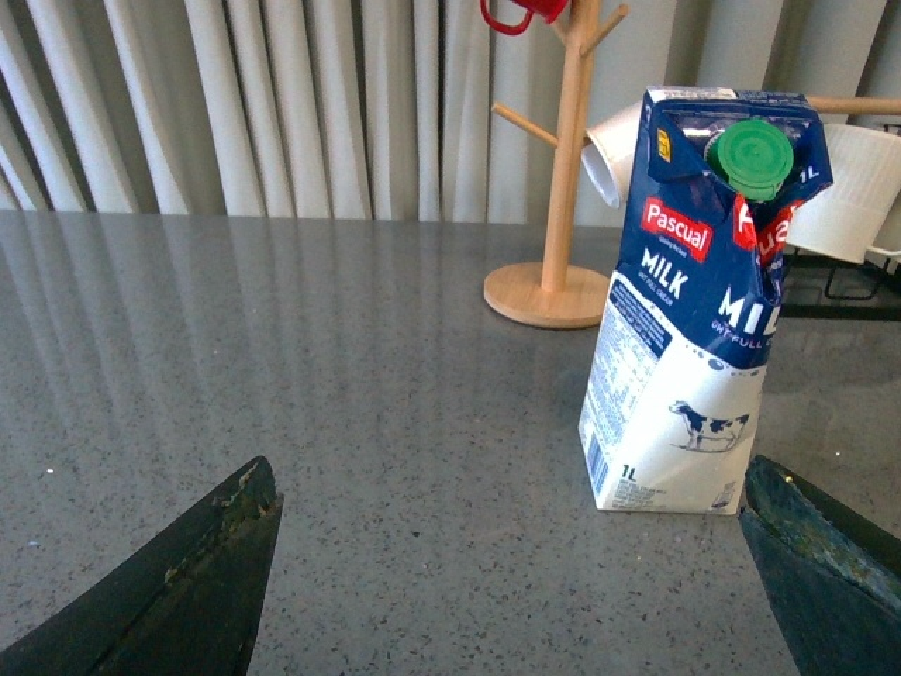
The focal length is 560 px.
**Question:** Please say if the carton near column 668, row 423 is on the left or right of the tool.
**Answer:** Easy: right.

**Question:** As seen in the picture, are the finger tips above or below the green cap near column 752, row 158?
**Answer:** The finger tips appear below the green cap near column 752, row 158 in the picture.

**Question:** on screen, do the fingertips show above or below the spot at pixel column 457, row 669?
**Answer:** The fingertips appear above the spot at pixel column 457, row 669 in the shot.

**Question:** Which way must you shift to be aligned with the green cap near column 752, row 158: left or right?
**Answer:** Looks like right.

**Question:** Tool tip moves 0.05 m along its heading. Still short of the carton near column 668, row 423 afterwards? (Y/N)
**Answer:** Y

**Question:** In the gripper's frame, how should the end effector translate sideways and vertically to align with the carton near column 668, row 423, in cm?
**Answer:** The gripper should go 8.9 cm right and 8.6 cm down.

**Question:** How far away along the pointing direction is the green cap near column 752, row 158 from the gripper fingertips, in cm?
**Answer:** 14.6 cm forward.

